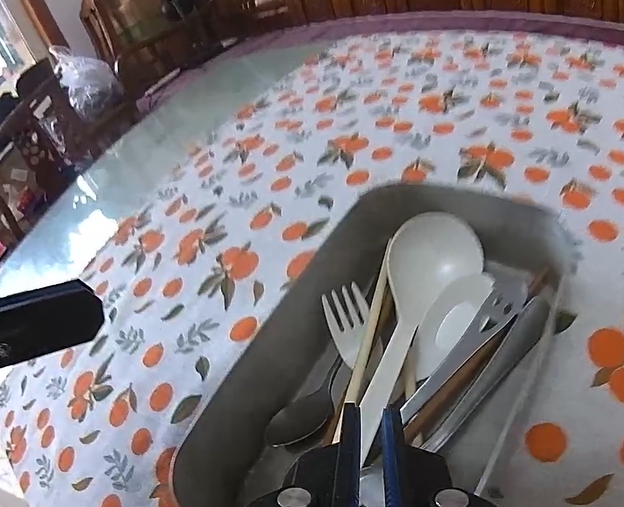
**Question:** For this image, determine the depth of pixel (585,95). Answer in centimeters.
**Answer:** I'd estimate 35 cm.

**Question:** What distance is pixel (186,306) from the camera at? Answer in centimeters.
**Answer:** It's about 32 cm away.

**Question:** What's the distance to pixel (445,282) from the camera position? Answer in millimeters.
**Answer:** Somewhere near 223 mm.

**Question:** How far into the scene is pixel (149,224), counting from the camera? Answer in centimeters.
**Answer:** I'd estimate 44 cm.

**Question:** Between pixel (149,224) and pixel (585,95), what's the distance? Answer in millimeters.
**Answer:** Around 492 mm, point to point.

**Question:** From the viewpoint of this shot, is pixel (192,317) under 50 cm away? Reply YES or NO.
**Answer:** YES.

